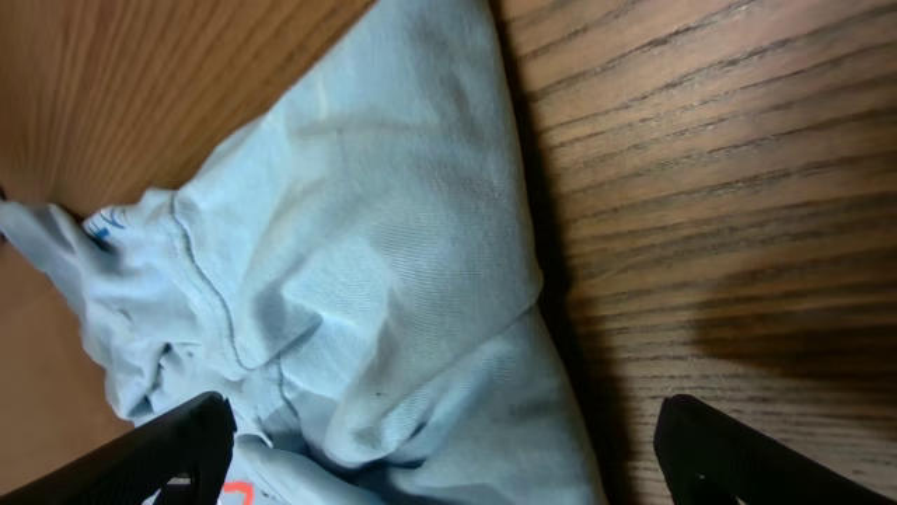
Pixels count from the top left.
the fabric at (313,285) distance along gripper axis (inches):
2.1
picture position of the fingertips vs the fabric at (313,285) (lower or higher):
lower
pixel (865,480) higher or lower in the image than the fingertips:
lower
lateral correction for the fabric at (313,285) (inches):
1.6 left
